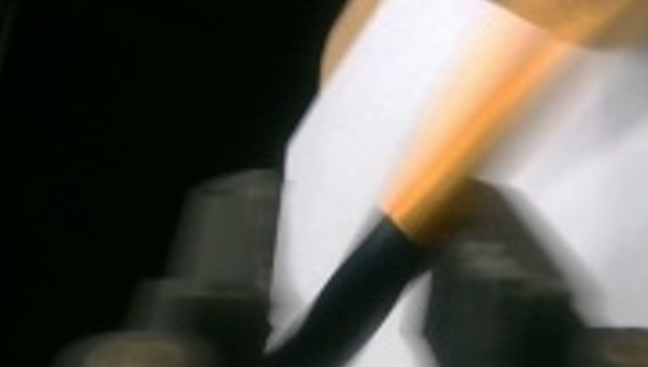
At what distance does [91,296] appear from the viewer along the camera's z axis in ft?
3.67

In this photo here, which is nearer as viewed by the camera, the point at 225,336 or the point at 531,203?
the point at 225,336

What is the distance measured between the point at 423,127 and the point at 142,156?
3.001 feet

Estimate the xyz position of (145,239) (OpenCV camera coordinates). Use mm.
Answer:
(-271, 86, 1177)

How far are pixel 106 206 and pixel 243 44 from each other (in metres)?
0.39

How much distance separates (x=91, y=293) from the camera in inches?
44.14

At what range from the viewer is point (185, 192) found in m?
1.23

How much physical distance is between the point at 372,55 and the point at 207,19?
3.078 ft

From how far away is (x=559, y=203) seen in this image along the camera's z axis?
254 millimetres

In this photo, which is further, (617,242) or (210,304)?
(617,242)

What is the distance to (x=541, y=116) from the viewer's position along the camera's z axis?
0.28 metres

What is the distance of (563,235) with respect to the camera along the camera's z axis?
0.25 meters

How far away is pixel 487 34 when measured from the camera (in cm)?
33.6

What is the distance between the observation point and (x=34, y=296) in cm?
109.5

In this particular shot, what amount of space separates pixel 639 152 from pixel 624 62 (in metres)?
0.03

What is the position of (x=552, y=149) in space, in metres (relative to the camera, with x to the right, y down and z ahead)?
(0.076, -0.011, 0.265)

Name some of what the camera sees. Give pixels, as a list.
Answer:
- pen (351, 300)
